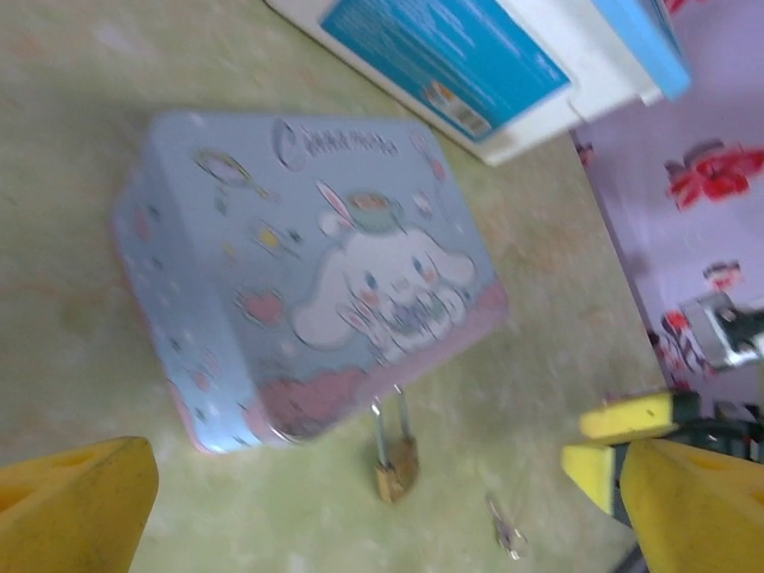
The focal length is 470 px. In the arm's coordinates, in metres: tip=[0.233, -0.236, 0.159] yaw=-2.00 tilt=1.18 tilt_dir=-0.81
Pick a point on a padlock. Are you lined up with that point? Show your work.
Padlock: at (395, 468)
Spot straight below the gripper: (153, 488)
Offset right in the picture ≈ 0.113 m
Offset up in the picture ≈ 0.019 m
Picture right, in the arm's axes = (cos(yaw), sin(yaw)) = (cos(-2.00), sin(-2.00)) = (-0.416, -0.909)
Picture up, in the arm's axes = (-sin(yaw), cos(yaw)) = (0.909, -0.416)
Move = offset right × picture right + offset up × picture up = 0.113 × (-0.416, -0.909) + 0.019 × (0.909, -0.416) = (-0.030, -0.111) m
New position = tip + move = (0.233, -0.236) + (-0.030, -0.111) = (0.203, -0.347) m
Distance to move = √((-0.030)² + (-0.111)²) = 0.115 m
Lined up (within 0.02 m)? 0.115 ≥ 0.02, so no
